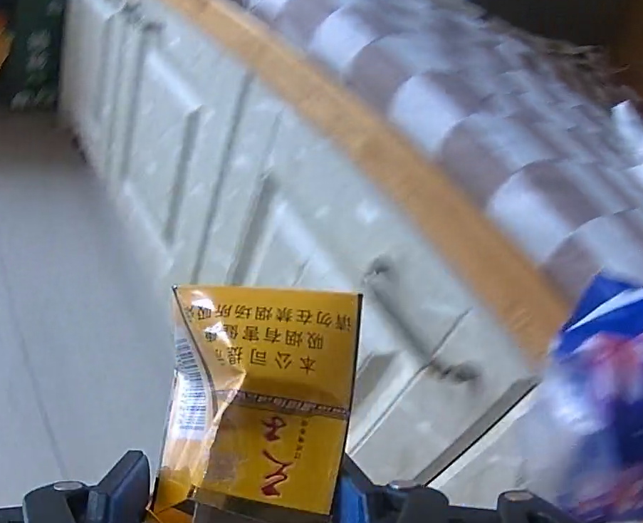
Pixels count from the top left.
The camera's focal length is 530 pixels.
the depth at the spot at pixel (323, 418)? Maybe 12.6 cm.
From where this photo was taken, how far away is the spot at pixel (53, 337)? It's 70.2 cm away.
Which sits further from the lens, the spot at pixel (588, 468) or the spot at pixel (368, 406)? The spot at pixel (368, 406), it's more distant.
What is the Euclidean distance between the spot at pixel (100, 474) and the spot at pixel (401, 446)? It comes to 41.1 cm.
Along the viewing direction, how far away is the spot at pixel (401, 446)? Close to 37.8 cm.
